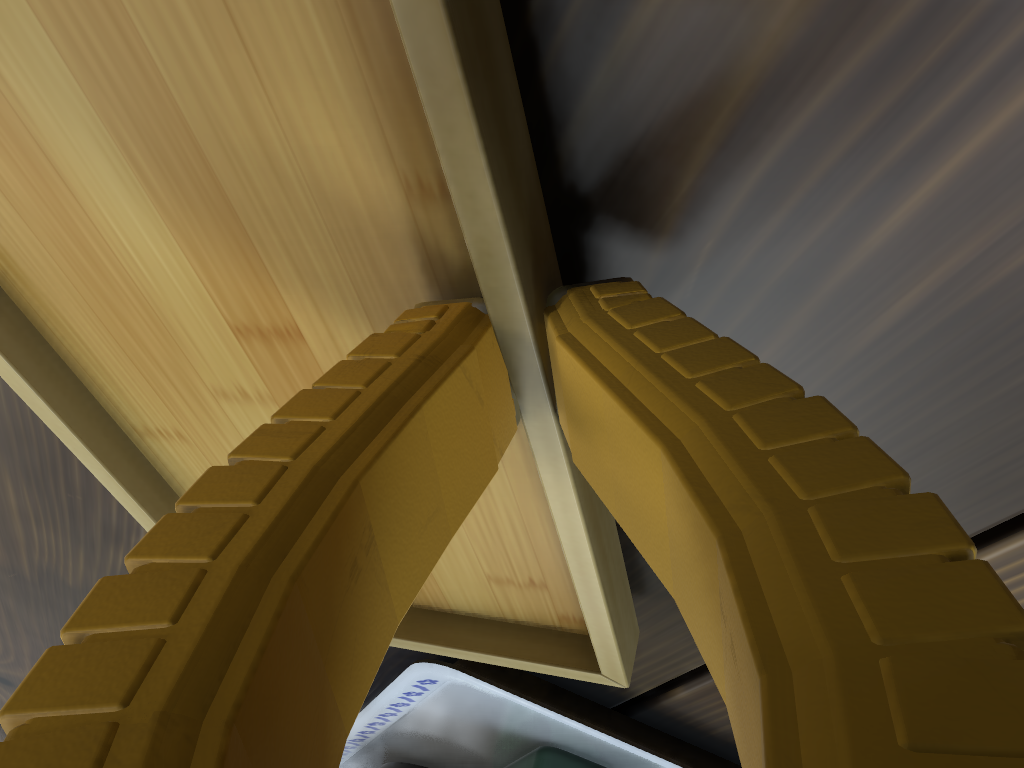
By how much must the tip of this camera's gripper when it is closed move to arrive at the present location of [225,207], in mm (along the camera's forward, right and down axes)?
(0, -60, -30)

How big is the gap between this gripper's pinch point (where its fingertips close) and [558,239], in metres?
0.027

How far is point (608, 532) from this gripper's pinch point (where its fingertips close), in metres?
0.073

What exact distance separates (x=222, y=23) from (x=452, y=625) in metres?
0.204

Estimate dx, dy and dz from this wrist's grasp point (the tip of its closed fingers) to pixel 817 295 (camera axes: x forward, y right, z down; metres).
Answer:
(0.001, 0.057, -0.013)

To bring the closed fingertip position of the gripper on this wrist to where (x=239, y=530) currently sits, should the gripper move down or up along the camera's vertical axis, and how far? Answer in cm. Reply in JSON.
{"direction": "down", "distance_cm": 2.2}

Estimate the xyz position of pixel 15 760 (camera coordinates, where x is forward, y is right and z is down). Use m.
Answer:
(0.074, -0.043, 0.032)

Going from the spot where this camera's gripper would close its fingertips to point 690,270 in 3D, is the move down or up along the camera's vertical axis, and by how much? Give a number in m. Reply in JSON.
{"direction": "up", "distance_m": 0.019}

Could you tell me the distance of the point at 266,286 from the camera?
0.183 m

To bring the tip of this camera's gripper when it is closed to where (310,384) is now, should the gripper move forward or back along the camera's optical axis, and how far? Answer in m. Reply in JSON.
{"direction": "forward", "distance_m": 0.038}

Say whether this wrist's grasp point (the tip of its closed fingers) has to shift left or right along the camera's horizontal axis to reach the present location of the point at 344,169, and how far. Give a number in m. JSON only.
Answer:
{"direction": "left", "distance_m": 0.033}

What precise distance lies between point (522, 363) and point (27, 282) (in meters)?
0.129

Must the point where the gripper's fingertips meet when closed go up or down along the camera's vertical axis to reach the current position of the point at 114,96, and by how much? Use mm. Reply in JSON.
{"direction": "up", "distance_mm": 47}

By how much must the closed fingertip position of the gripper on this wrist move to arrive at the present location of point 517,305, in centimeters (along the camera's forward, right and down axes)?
(-1.9, -0.3, -0.9)

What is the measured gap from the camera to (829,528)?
8.4 cm

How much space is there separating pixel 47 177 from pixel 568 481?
126 millimetres

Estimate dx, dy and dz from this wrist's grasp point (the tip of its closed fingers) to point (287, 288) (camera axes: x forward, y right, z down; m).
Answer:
(0.013, -0.051, -0.016)

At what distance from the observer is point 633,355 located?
12.9 cm

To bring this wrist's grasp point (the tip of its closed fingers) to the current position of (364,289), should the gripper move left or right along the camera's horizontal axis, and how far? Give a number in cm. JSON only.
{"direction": "left", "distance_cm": 3.4}

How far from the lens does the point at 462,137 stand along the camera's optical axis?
126 mm
